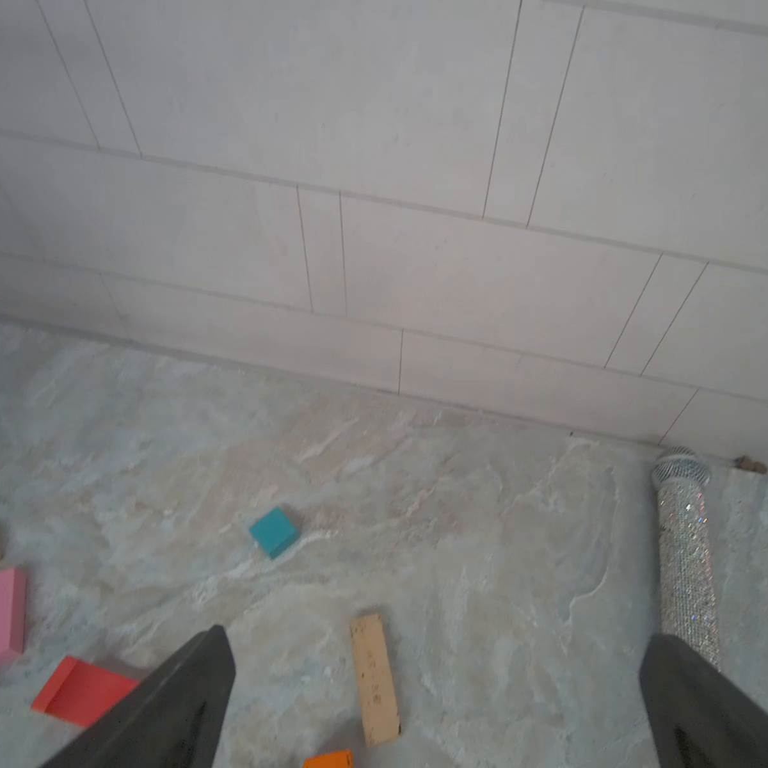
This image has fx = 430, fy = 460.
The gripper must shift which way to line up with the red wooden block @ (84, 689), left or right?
From what I can see, left.
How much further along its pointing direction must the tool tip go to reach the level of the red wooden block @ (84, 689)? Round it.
11 cm more.
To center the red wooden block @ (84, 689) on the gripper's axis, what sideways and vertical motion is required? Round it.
Go 23 cm to the left and 20 cm down.
